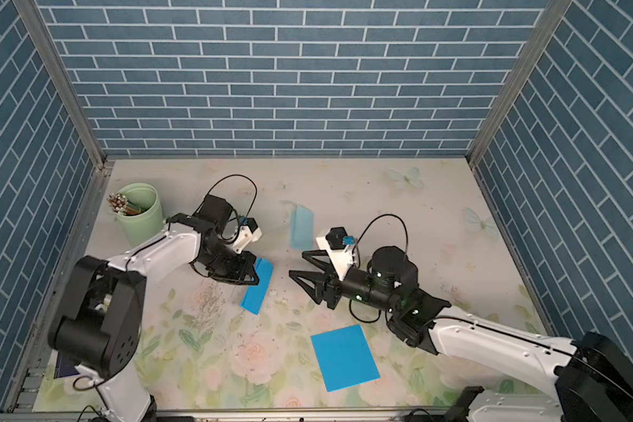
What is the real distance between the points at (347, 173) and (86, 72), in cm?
79.4
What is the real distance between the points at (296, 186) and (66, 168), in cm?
64.8
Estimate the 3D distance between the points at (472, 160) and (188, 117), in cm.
89.9
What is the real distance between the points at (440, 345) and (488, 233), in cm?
59.3
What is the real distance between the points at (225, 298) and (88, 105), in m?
0.672
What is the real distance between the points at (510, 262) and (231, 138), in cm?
84.1
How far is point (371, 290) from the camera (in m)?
0.682
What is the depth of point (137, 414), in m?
0.633
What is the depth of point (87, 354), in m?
0.474
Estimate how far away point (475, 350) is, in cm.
55.0
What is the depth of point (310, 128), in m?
1.185
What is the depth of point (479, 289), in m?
0.962
